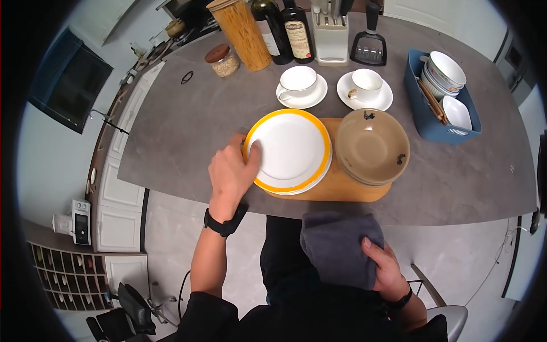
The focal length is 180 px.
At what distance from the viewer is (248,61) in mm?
481

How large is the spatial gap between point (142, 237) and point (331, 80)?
90.15 inches

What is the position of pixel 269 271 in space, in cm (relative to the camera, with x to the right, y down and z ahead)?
(-5.3, 33.1, 52.5)

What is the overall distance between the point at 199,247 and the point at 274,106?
0.388m

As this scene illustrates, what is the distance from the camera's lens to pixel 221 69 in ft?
1.608

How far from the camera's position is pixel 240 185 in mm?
307

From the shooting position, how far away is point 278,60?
1.535ft

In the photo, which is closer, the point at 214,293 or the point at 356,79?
the point at 214,293

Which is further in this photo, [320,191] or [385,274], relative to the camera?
[320,191]

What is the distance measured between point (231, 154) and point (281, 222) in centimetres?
29.9

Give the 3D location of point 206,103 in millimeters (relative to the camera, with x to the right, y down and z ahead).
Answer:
(-275, -242, 533)

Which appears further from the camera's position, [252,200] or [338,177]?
[252,200]

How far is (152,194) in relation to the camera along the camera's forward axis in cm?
165.9

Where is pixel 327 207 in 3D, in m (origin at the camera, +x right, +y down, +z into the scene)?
(0.084, 0.066, 0.336)

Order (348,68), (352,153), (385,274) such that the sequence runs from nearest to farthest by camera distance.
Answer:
(385,274), (352,153), (348,68)

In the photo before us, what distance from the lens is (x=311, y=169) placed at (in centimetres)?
32.5

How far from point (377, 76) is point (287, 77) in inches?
8.61

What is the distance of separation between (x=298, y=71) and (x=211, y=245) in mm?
433

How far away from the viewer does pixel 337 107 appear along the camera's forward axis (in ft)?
1.335

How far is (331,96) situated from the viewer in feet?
1.359

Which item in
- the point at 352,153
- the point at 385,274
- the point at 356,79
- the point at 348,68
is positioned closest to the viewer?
the point at 385,274

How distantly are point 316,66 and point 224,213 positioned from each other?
1.523ft

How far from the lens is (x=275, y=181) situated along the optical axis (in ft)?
1.105
